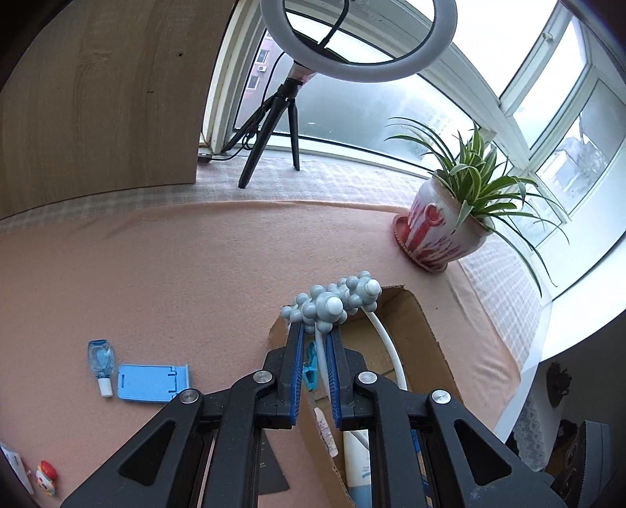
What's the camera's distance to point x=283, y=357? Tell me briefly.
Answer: The camera sees point x=283, y=357 at a depth of 0.09 metres.
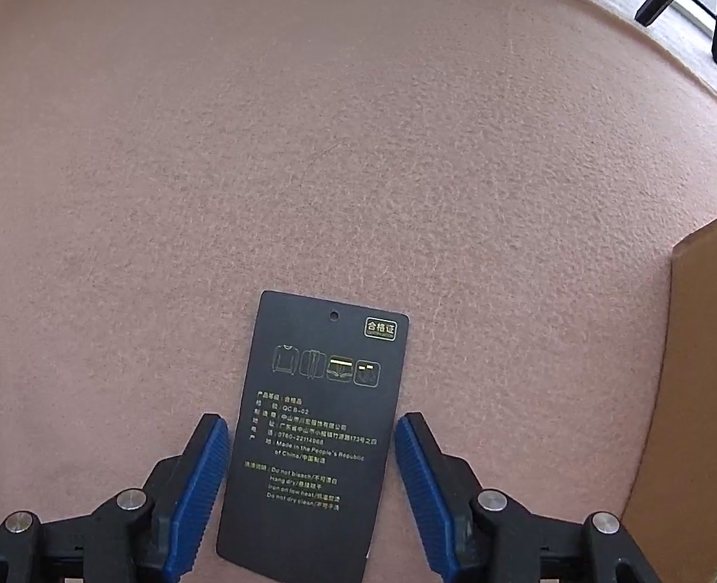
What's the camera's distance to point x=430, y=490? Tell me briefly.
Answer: The camera sees point x=430, y=490 at a depth of 0.08 metres.
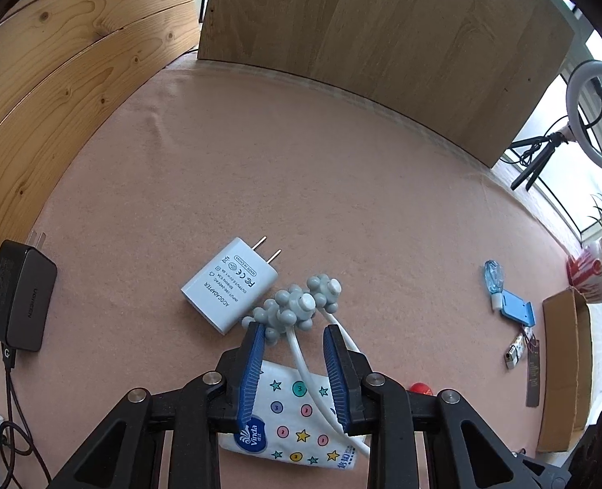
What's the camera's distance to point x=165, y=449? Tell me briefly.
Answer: The camera sees point x=165, y=449 at a depth of 0.09 metres.
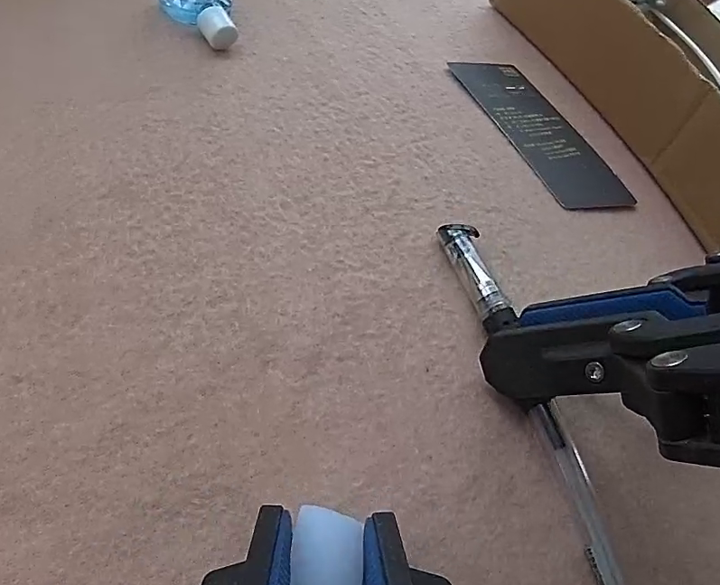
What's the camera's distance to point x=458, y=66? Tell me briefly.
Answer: The camera sees point x=458, y=66 at a depth of 0.25 metres.
